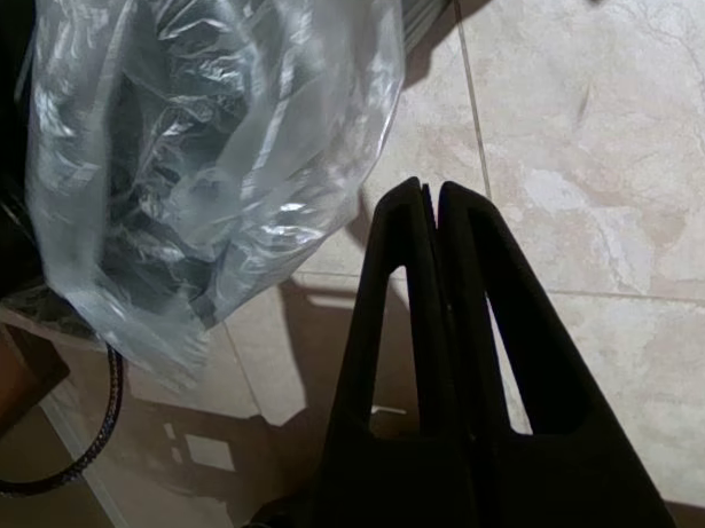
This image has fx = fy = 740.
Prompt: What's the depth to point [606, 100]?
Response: 45.5 cm

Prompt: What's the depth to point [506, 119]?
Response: 49.4 cm

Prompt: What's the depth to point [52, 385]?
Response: 95.3 cm

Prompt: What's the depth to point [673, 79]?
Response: 43.0 cm

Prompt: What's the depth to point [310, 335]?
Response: 71.7 cm

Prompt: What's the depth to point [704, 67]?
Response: 41.9 cm

